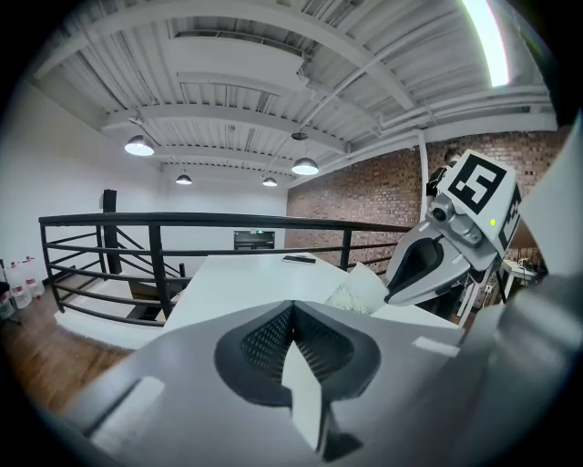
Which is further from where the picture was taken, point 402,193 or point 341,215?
point 341,215

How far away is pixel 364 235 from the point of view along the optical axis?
2.751m

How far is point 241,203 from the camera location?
5.421 m

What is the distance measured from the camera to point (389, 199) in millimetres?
2219

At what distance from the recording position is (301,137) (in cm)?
215.3

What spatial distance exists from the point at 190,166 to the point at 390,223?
6.689 meters

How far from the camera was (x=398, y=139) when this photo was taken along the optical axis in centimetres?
178.2

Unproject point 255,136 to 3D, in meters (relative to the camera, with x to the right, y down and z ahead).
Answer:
(-0.916, -2.520, 3.078)

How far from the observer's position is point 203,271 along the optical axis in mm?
470

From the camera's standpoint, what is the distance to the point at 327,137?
276.0 centimetres

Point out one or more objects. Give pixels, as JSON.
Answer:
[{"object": "cup", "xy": [357, 291]}]

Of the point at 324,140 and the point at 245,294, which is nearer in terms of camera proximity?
the point at 245,294

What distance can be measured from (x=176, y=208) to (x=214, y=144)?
297.2cm

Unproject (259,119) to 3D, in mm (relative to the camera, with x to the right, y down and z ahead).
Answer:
(-606, -2173, 2158)

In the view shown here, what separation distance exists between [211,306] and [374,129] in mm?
3165

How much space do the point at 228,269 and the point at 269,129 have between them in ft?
9.244

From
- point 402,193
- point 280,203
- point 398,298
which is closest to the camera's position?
point 398,298

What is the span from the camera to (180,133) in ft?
8.317
